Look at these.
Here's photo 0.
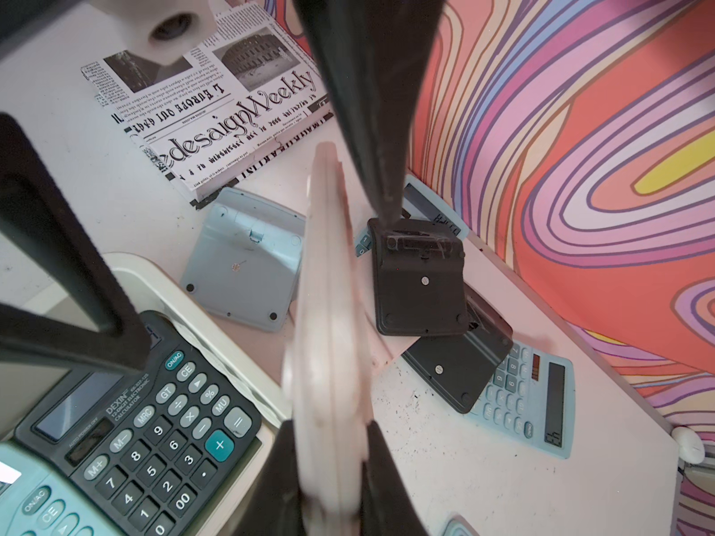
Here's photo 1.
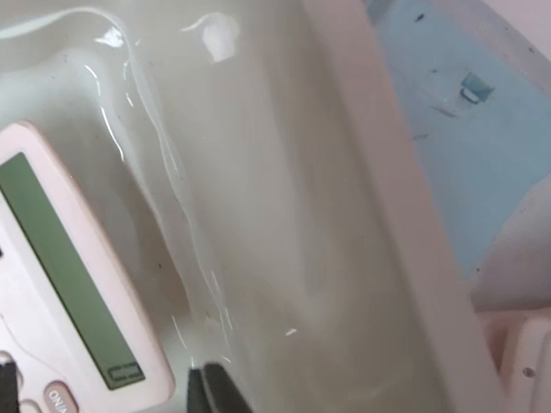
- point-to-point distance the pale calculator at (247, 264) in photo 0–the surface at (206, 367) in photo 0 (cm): 11
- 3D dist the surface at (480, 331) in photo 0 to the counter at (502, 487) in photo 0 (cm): 18
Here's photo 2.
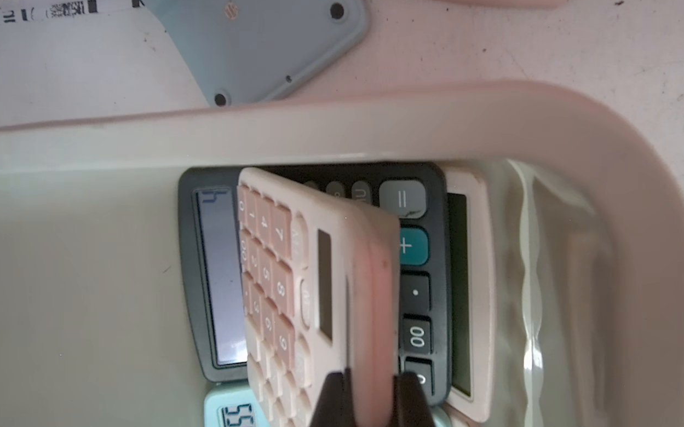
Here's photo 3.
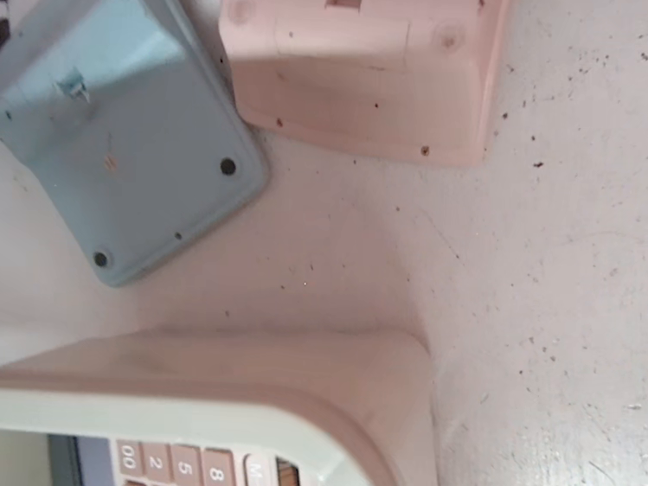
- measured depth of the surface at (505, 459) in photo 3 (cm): 26
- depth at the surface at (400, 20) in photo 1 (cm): 24
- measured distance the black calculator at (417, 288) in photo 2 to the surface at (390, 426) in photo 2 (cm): 10
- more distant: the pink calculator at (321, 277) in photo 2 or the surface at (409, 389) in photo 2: pink calculator at (321, 277) in photo 2
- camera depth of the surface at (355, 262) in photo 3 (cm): 28
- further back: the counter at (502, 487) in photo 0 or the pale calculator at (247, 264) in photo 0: counter
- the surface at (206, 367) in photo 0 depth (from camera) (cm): 26
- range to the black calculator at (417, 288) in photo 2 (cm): 18
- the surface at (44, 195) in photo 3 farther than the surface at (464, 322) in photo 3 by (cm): 9
